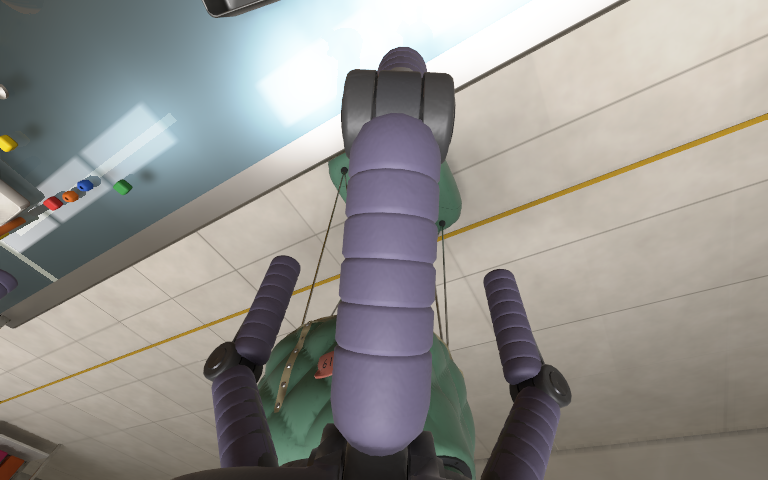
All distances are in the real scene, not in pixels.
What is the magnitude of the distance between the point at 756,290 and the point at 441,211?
5.772 feet

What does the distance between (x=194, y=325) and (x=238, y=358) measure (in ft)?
8.566

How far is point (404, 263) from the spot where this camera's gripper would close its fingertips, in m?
0.092

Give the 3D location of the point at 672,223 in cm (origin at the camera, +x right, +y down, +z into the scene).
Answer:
(133.1, -7.6, 149.8)

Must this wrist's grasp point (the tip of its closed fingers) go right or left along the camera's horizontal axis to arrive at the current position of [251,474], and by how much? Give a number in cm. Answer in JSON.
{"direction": "left", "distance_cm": 2.0}

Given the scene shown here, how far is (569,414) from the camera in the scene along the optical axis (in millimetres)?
2543

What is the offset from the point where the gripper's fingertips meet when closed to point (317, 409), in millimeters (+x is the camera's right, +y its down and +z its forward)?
(-101, 254, 342)

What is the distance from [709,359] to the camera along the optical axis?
202.0 centimetres

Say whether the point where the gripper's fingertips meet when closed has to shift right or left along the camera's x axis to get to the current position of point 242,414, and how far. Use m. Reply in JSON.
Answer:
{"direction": "left", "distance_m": 0.046}

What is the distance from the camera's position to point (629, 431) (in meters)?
2.609

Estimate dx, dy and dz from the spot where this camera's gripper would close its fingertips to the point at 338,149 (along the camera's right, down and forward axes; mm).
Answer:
(-85, -154, 445)

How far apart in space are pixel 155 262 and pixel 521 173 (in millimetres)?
2105

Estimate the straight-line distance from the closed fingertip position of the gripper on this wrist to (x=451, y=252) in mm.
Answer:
1623

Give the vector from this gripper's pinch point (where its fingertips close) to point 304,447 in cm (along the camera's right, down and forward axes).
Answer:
(-11.7, 30.1, 32.7)

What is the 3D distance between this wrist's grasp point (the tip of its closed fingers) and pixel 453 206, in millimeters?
1242

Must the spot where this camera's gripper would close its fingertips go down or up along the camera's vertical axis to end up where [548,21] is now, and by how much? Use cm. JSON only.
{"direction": "up", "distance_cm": 29.1}

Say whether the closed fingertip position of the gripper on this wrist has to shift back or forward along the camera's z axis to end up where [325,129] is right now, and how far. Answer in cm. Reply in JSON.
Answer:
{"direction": "forward", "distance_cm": 42.6}

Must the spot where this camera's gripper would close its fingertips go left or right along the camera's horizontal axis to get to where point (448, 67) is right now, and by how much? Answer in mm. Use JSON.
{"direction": "right", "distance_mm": 92}

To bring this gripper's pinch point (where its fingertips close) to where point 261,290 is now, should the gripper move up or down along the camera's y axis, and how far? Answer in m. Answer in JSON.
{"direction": "down", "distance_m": 0.028}

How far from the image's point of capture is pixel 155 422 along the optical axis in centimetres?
337.2
